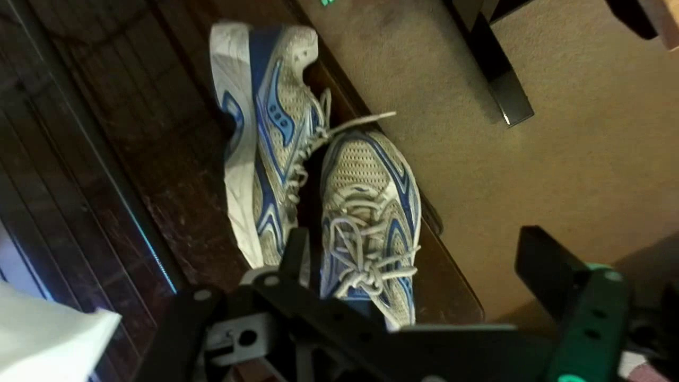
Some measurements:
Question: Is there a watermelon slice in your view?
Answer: No, there is no watermelon slice in view.

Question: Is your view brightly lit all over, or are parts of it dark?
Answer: Parts of it are dark, especially on the left side.

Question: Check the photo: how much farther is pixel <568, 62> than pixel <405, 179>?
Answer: 70.0 cm.

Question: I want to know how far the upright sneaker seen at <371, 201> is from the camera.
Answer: 39.1 cm.

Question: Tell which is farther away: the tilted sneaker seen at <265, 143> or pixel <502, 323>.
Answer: Pixel <502, 323>.

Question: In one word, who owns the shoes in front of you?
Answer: Unknown

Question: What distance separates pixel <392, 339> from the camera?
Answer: 8.4 cm.

